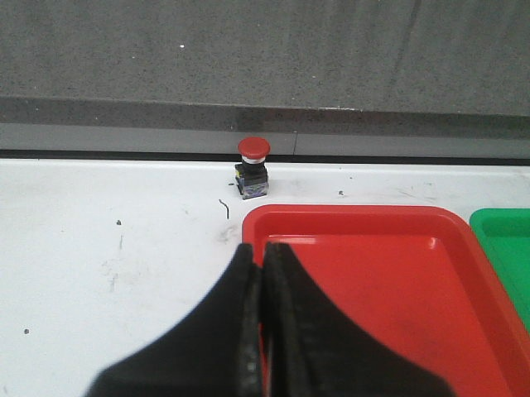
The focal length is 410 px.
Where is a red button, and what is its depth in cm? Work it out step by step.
Location: (254, 148)
Opposite edges: (238, 148), (270, 148)
Size in pixels = 270 − 238 = 32 px
Actual size ≈ 3.8 cm
Distance from the camera = focal length × actual size ÷ size in pixels = 410 × 3.8 ÷ 32 = 48.7 cm
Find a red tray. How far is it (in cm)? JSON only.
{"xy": [407, 270], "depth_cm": 45.3}
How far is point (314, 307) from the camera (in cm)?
8.3
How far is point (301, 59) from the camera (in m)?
0.610
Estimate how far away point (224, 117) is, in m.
0.516
